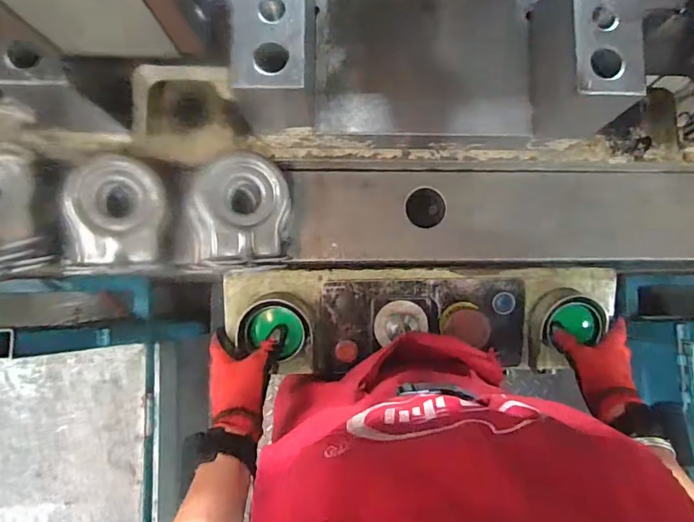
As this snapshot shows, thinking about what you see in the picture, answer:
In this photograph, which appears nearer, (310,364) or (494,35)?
(494,35)

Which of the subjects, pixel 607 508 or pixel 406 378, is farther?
pixel 406 378

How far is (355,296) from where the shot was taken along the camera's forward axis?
608 millimetres

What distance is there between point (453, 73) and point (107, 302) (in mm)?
1417

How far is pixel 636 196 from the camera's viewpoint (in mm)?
586

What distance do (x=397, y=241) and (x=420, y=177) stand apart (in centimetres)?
8.4

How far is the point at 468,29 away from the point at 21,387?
1021 mm

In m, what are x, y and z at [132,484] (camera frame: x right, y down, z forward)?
(-0.398, 0.420, 0.951)

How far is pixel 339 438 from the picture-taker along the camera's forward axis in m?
0.30

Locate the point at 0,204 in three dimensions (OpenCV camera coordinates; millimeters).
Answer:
(-369, -61, 554)

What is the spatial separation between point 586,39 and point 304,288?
394 mm

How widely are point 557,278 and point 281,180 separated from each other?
0.36 metres

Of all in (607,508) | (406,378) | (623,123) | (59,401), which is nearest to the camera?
(607,508)

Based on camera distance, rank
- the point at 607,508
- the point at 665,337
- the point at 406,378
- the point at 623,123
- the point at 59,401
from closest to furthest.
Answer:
1. the point at 607,508
2. the point at 406,378
3. the point at 623,123
4. the point at 665,337
5. the point at 59,401

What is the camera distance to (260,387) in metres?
0.54

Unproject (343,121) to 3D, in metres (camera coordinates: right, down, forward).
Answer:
(-0.002, -0.141, 0.493)

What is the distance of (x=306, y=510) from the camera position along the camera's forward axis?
0.25 m

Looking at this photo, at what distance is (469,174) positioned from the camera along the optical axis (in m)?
0.59

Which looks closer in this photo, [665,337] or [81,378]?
[665,337]

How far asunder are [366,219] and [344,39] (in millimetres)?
209

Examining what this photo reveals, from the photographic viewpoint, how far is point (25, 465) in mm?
968

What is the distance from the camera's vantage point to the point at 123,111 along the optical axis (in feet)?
1.61

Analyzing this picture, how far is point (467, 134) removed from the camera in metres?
0.49
